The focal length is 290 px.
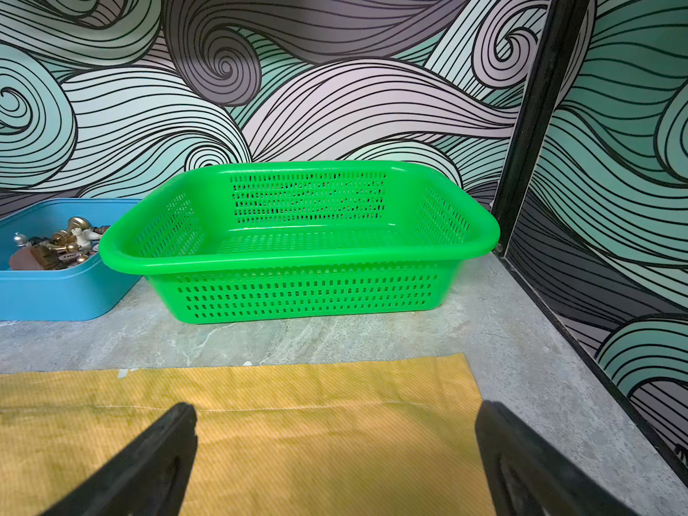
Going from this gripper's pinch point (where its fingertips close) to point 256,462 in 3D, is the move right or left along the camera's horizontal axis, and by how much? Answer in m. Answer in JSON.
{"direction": "left", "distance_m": 0.057}

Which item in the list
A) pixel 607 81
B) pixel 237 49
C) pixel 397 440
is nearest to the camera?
pixel 397 440

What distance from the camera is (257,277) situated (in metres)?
0.254

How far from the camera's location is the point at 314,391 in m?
0.242

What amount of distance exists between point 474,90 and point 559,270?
0.856ft

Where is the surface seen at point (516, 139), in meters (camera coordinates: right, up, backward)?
(0.261, 0.168, -0.452)

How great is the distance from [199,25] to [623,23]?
0.494m

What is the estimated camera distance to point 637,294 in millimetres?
298

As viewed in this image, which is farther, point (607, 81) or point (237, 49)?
point (237, 49)

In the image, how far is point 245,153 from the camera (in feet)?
1.494

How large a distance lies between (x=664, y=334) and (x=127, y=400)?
465 millimetres

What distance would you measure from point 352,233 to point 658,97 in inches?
13.33

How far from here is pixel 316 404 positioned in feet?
0.765

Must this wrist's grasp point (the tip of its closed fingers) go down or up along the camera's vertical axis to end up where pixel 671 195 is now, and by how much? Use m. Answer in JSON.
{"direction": "up", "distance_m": 0.102}

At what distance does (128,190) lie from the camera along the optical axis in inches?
18.56

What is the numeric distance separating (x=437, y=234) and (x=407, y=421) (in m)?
0.218

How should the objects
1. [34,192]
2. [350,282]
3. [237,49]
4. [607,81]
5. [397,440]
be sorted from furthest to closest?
[34,192], [237,49], [607,81], [350,282], [397,440]

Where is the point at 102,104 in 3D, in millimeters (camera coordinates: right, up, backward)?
(-361, 214, -412)

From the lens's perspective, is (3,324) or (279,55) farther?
(279,55)

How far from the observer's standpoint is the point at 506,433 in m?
0.087

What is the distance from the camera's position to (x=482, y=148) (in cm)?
46.5

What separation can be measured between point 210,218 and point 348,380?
31.3 centimetres

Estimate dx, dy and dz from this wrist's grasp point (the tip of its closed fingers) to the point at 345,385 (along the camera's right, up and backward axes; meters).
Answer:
(0.006, -0.051, -0.152)

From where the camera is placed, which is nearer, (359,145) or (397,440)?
(397,440)

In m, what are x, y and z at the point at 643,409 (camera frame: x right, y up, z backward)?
(0.285, -0.134, -0.291)

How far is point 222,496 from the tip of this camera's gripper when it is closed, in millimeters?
145

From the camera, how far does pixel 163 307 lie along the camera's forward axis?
1.028 feet
